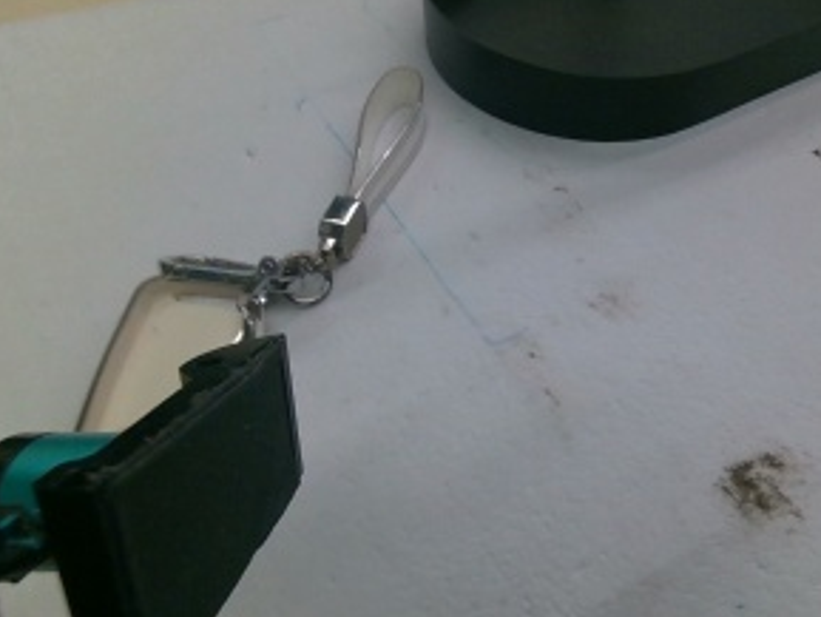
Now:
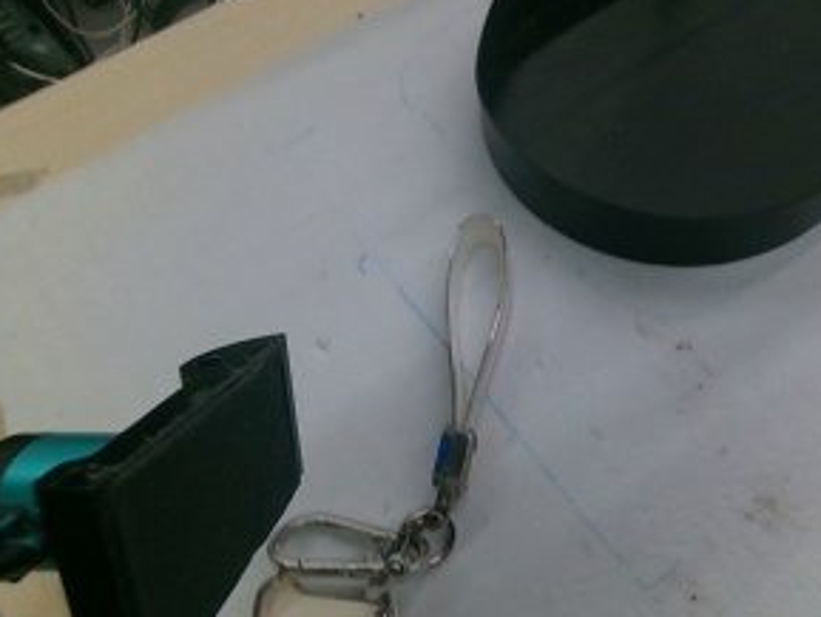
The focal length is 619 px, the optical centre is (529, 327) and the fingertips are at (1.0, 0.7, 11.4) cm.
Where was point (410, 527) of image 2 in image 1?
[290, 263]
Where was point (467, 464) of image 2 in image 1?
[352, 229]
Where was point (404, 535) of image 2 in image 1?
[283, 266]
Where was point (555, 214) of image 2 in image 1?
[469, 81]
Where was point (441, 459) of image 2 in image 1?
[329, 211]
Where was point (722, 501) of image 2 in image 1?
[571, 293]
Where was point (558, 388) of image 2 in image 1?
[447, 203]
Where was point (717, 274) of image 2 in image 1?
[599, 148]
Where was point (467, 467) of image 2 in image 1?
[353, 235]
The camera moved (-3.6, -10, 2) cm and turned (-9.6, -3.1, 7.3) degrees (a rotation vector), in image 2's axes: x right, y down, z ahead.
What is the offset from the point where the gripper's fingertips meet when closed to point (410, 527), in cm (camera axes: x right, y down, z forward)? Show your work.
Match in image 1: (290, 263)
Lens distortion: small
Corrected for the turn = (290, 263) rotated by (9.6, 3.1, -7.3) degrees = (309, 187)
Disparity in y = 187 - 527 = -340 px
Pixels from centre = 187 - 327 = -140 px
Depth = (focal length * move down - pixels from centre * move ahead) / disparity = (619 * (-10) - (-140) * 2) / (-340) = (-6190 - (-280)) / (-340) = -5910 / (-340) = 17.4 cm
Right of the camera = (x - centre x) * depth / focal length = (410 - 529) * 17.4 / 619 = -3.3 cm
Down from the camera = (y - centre y) * depth / focal length = (527 - 327) * 17.4 / 619 = 5.6 cm
Offset = (right, down, depth) - fingertips = (-3.3, 5.6, 17.4) - (1.0, 0.7, 11.4) = (-4.3, 4.9, 6.0) cm
Between the fingers? no
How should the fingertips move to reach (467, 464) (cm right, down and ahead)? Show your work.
Match in image 1: (352, 229)
Lens distortion: small
Corrected for the turn = (352, 229) rotated by (9.6, 3.1, -7.3) degrees = (364, 144)
Disparity in y = 144 - 464 = -320 px
Pixels from centre = 144 - 327 = -183 px
Depth = (focal length * move down - pixels from centre * move ahead) / disparity = (619 * (-10) - (-183) * 2) / (-320) = (-6190 - (-366)) / (-320) = -5824 / (-320) = 18.2 cm
Right of the camera = (x - centre x) * depth / focal length = (467 - 529) * 18.2 / 619 = -1.8 cm
Down from the camera = (y - centre y) * depth / focal length = (464 - 327) * 18.2 / 619 = 4.0 cm
Offset = (right, down, depth) - fingertips = (-1.8, 4.0, 18.2) - (1.0, 0.7, 11.4) = (-2.8, 3.3, 6.8) cm
Between the fingers? no
